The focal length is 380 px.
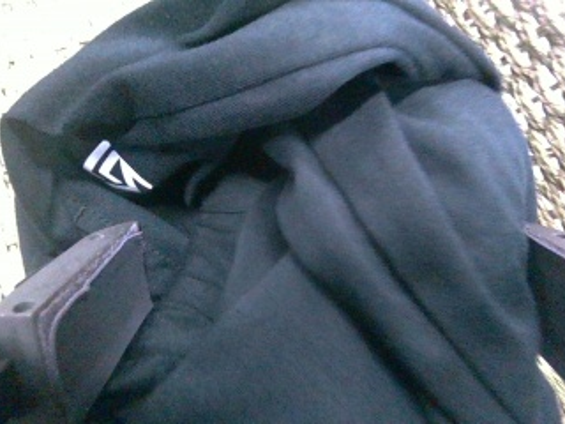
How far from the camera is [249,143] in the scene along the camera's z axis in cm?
8.5

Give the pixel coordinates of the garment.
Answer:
[334, 133]

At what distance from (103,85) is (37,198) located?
0.124 feet

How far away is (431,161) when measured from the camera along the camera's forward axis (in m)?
0.066

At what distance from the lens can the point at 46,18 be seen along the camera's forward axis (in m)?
0.164

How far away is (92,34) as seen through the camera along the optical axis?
0.540 ft

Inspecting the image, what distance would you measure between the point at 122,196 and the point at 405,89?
7.3cm

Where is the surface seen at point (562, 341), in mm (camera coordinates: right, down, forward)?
(53, 25, 72)

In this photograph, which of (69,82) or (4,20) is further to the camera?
(4,20)

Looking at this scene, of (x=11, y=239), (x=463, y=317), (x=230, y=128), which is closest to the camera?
(x=463, y=317)

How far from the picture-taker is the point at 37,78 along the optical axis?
6.19 inches

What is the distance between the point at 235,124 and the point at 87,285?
0.041m

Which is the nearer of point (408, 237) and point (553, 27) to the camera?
point (408, 237)

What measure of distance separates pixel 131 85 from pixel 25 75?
11.0cm

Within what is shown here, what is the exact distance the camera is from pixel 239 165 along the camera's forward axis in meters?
0.089

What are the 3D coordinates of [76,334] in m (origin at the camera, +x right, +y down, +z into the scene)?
(-0.034, 0.020, 0.063)

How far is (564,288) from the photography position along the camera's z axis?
7.0 cm

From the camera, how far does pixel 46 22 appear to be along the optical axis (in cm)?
16.3
